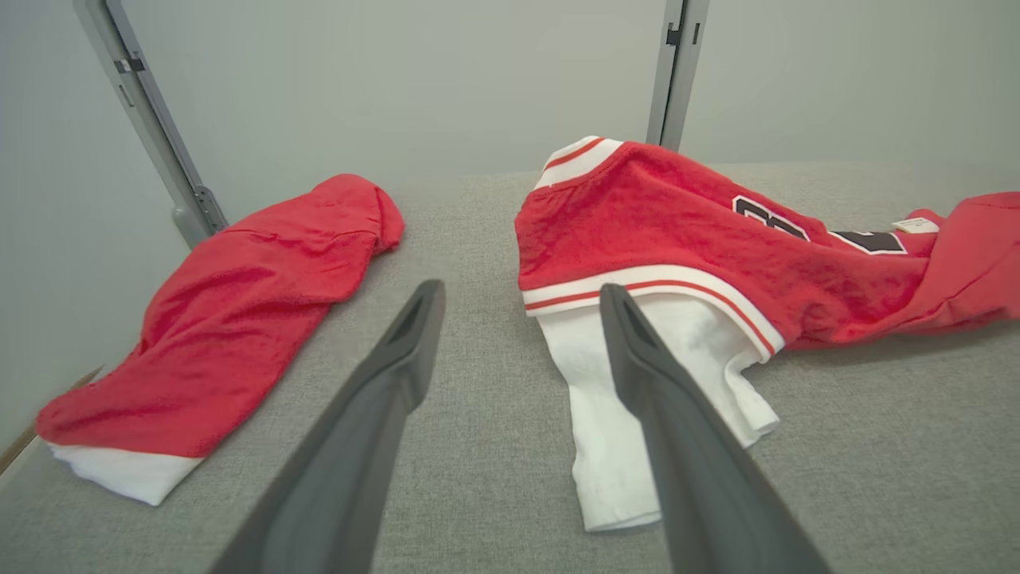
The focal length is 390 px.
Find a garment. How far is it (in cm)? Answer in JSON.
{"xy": [235, 312], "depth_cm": 22.5}
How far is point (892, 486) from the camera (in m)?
0.177
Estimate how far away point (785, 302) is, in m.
0.207
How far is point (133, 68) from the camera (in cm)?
66.2
